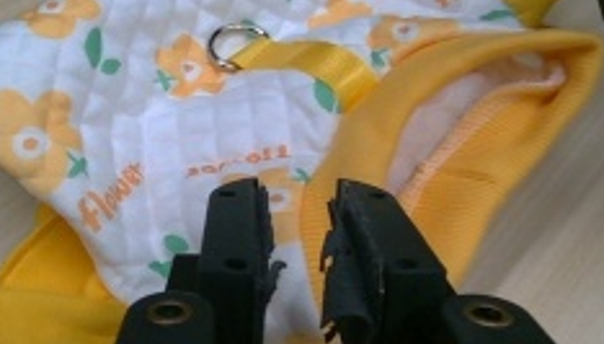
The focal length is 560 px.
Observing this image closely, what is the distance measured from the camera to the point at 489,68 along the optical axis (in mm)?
181

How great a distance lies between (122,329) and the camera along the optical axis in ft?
0.218

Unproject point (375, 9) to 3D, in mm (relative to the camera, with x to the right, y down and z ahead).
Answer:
(29, -64, 230)

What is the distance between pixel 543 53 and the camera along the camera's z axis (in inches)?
7.11

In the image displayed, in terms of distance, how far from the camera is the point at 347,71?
0.178m

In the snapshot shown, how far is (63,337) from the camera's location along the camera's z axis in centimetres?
12.3

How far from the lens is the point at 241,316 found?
77mm

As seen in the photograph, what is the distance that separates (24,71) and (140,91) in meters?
0.036

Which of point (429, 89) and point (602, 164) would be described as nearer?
point (429, 89)

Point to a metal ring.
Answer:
(236, 47)

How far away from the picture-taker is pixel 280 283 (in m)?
0.123

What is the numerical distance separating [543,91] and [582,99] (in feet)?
0.036

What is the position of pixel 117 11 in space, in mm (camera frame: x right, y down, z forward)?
(-57, -49, 171)

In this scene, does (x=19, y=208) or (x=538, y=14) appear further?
(x=538, y=14)

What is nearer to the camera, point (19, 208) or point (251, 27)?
point (19, 208)

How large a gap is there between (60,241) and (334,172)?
2.96 inches

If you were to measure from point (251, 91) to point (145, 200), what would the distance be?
0.159ft

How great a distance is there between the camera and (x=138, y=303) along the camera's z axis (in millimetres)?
72
